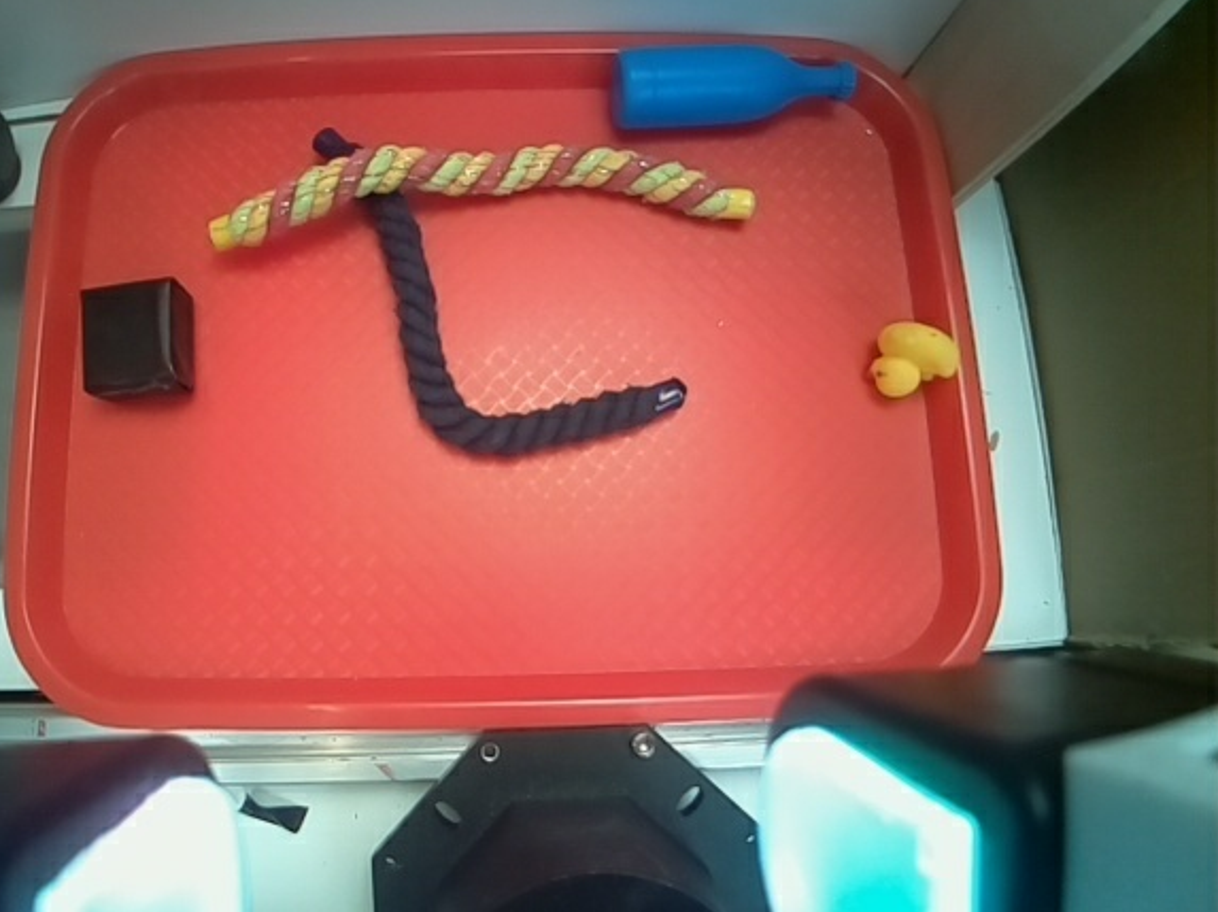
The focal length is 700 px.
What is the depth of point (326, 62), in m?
0.30
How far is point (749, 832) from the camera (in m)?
0.27
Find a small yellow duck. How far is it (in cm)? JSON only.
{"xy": [912, 358], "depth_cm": 29.4}
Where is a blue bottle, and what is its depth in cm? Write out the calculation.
Location: (725, 88)
Edges: (734, 45), (737, 124)
Size in the image = sqrt((737 - 734)**2 + (124 - 45)**2) = 79 px
Actual size ~ 3.4 cm
Distance = focal length * actual size / size in the image = 700 * 3.4 / 79 = 30.1 cm
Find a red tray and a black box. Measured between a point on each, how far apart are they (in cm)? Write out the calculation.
Red tray: pixel (502, 570), depth ~ 29.2 cm
Black box: pixel (137, 336), depth ~ 27.9 cm
Difference across the image ~ 17.6 cm
Depth difference = 29.2 - 27.9 = 1.3 cm
Straight-line distance = sqrt(difference across the image**2 + depth difference**2) = sqrt(17.6**2 + 1.3**2) = 17.6 cm
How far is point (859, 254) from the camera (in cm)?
31.1
